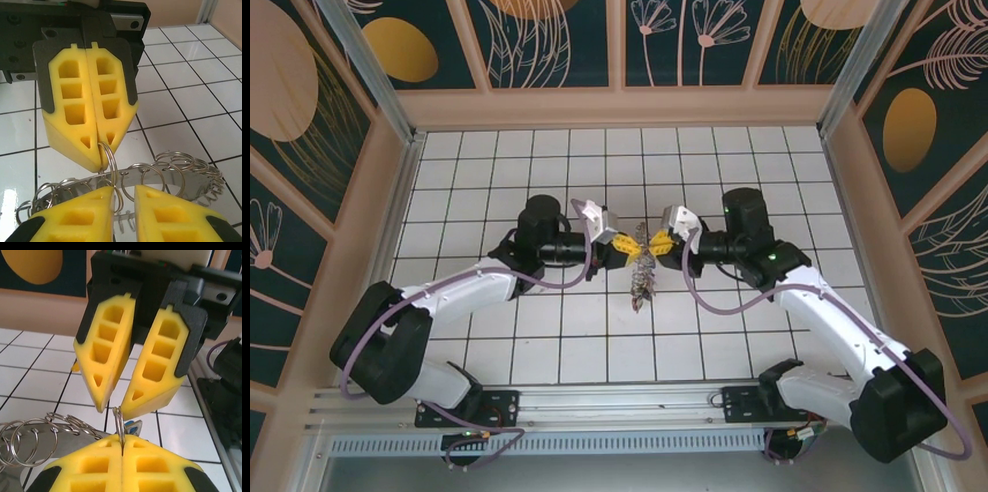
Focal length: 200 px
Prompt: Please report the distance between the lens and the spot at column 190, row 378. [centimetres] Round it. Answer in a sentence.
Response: Measured from the camera, the spot at column 190, row 378 is 52 centimeters away.

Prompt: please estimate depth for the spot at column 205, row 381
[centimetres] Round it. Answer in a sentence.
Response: The spot at column 205, row 381 lies at roughly 50 centimeters from the camera.

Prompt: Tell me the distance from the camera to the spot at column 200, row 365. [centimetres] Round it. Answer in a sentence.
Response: The camera is separated from the spot at column 200, row 365 by 58 centimeters.

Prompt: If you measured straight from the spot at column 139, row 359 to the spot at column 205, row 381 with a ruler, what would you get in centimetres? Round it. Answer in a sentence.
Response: The real-world distance between the spot at column 139, row 359 and the spot at column 205, row 381 is approximately 45 centimeters.

